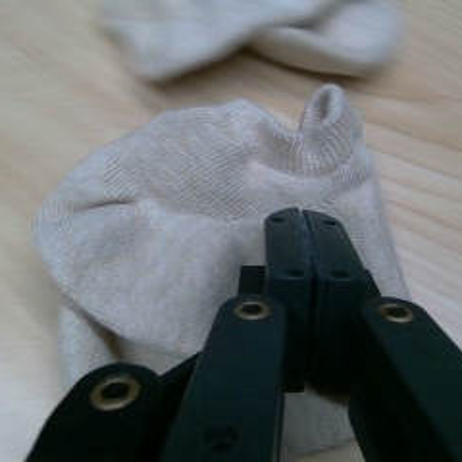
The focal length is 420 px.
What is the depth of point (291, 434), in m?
0.079
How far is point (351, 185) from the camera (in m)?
0.110
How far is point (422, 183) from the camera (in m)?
0.131
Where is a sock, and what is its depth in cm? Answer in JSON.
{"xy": [147, 231], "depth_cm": 9.7}
